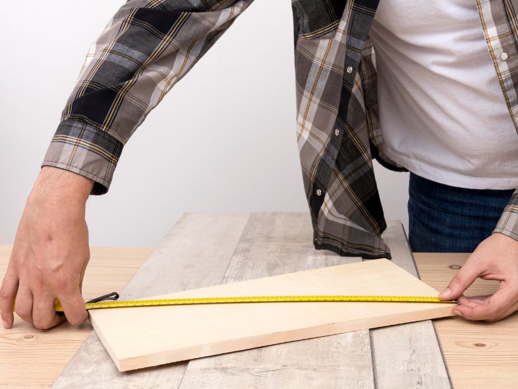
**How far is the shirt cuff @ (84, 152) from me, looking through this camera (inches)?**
45.7 inches from the camera.

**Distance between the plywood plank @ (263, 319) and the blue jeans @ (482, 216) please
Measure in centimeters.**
54.7 centimeters or so.

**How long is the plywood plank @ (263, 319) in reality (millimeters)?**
415 millimeters.

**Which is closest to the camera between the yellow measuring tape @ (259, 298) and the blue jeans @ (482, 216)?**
The nearer one is the yellow measuring tape.

